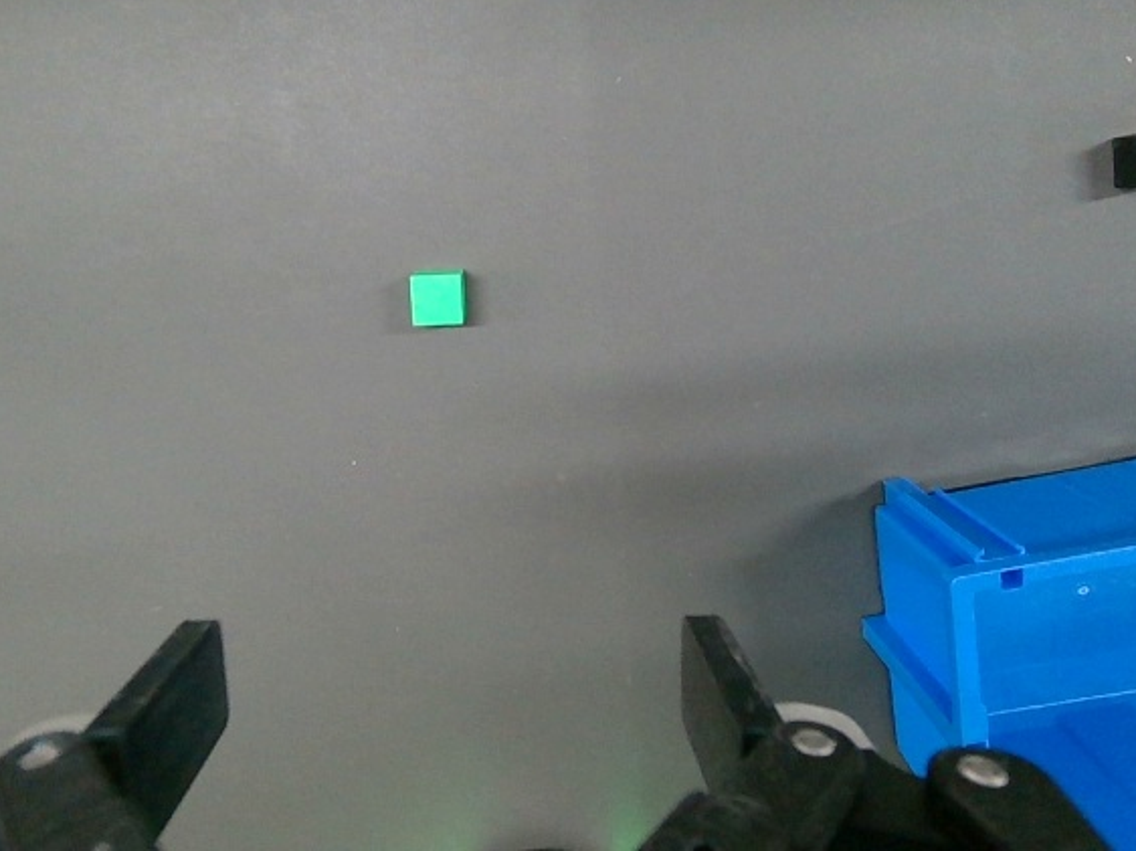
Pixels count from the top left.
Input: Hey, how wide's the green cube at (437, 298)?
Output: 4.1cm
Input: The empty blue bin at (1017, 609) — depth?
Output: 61.9cm
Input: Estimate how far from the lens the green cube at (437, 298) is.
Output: 54.5cm
